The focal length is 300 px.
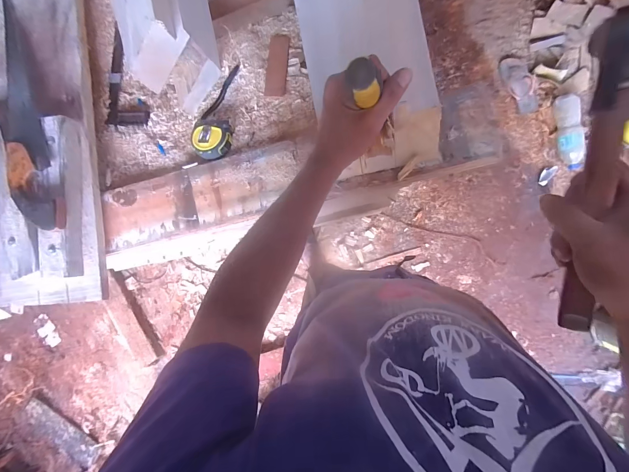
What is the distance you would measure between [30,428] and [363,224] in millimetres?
1977

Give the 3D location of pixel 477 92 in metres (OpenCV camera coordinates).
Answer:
(0.262, -0.232, 0.476)

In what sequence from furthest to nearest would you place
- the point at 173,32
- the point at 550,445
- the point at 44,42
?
the point at 44,42 → the point at 173,32 → the point at 550,445

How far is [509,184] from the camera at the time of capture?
3.992ft

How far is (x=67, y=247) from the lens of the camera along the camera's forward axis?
0.52m

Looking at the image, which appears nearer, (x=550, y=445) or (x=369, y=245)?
(x=550, y=445)

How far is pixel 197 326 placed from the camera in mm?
309

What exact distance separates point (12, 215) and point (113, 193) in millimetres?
163

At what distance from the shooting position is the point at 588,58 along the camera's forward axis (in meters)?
1.14

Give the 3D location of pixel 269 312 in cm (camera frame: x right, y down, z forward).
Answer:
(-5.5, 9.3, 35.8)

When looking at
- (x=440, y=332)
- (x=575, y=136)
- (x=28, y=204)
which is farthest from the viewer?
(x=575, y=136)

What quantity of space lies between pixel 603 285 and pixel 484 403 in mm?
151

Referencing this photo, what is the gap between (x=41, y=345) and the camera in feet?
4.94

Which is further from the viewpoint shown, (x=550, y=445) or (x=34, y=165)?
(x=34, y=165)

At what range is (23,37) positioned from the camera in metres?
0.57

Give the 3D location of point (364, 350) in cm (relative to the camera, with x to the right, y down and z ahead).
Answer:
(4.7, 10.8, 27.9)

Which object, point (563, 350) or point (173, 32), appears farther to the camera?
point (563, 350)

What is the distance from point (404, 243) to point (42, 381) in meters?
1.92

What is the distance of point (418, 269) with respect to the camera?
1261 mm

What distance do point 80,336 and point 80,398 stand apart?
0.31 meters

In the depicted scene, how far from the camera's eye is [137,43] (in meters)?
0.40

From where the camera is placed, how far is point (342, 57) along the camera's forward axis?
0.43m

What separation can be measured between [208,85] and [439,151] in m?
0.43
